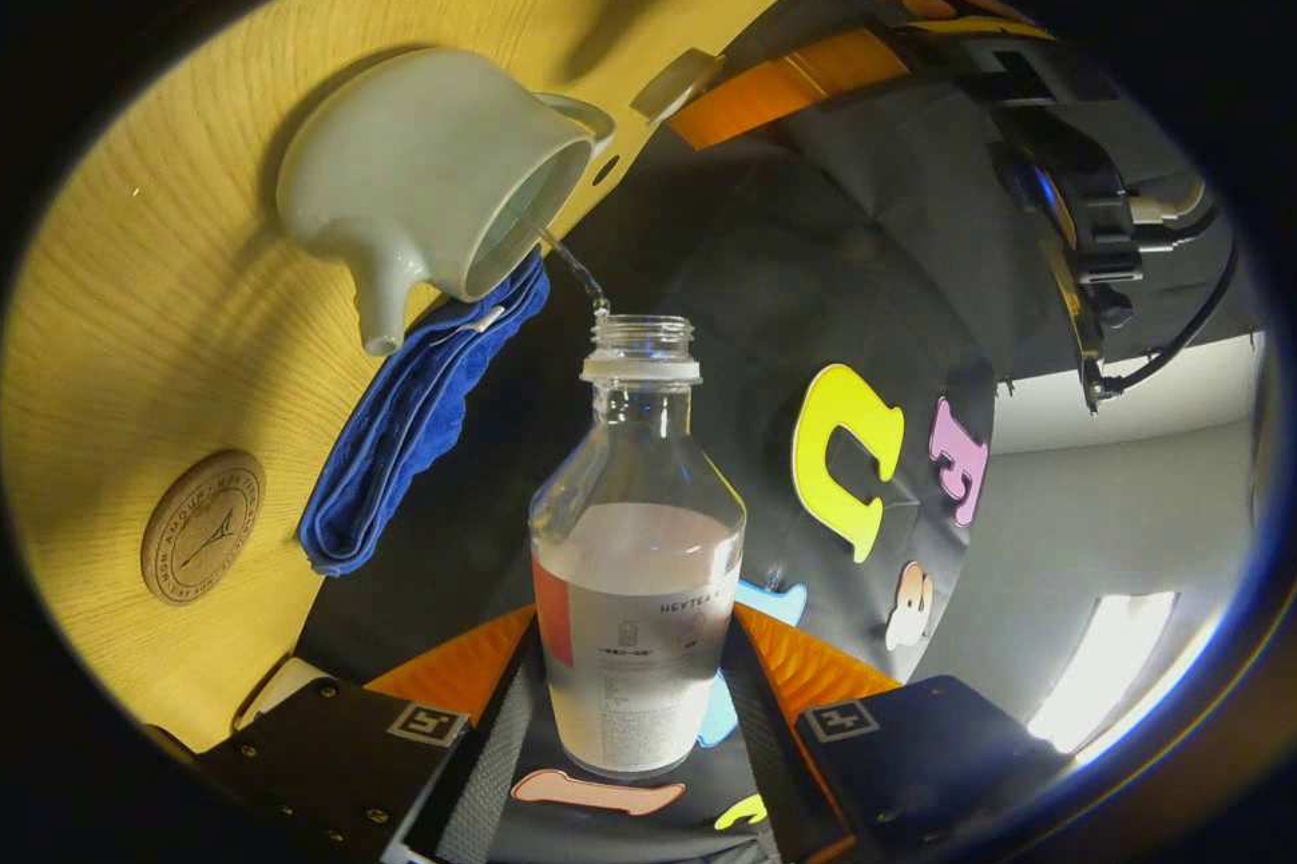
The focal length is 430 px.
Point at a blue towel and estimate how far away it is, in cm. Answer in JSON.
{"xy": [405, 421], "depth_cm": 23.7}
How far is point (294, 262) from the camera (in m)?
0.10
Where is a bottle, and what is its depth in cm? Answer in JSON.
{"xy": [637, 515], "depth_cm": 9.3}
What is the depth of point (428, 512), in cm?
42.4
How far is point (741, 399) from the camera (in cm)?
62.2
